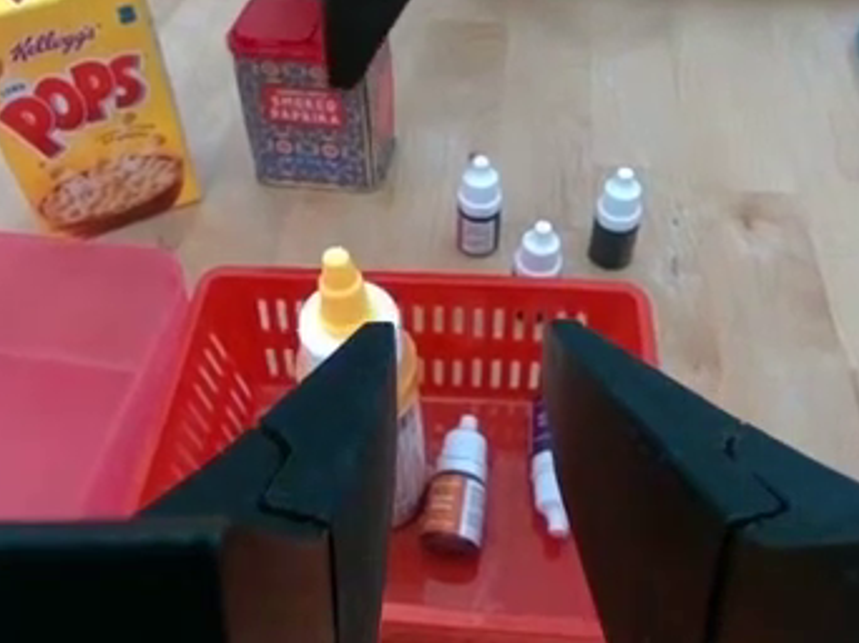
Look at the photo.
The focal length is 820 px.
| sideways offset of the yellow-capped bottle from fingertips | 2 cm to the left. |
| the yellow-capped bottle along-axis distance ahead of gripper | 9 cm. |
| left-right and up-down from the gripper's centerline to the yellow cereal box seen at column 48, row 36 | 14 cm to the left, 1 cm up. |
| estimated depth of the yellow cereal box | 31 cm. |
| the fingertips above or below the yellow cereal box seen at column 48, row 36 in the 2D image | Below. |
